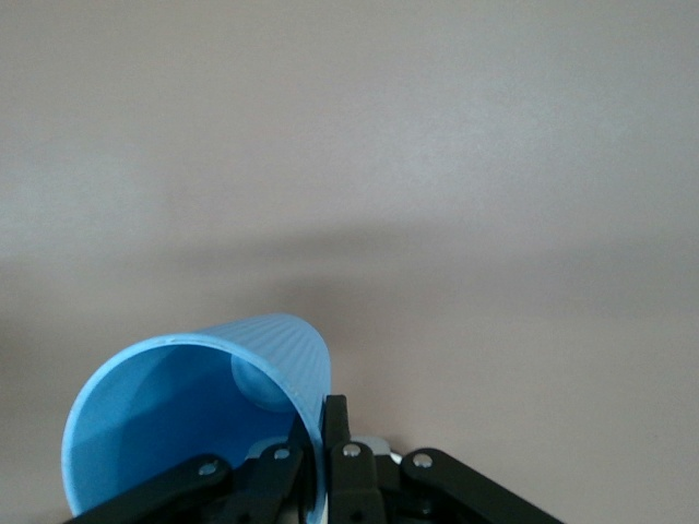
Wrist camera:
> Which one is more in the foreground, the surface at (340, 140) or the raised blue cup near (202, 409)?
the raised blue cup near (202, 409)
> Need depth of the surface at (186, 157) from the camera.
44.6 cm
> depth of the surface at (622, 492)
46.8 cm
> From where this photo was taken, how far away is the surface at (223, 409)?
21.0 cm
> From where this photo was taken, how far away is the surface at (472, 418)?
46.8 cm
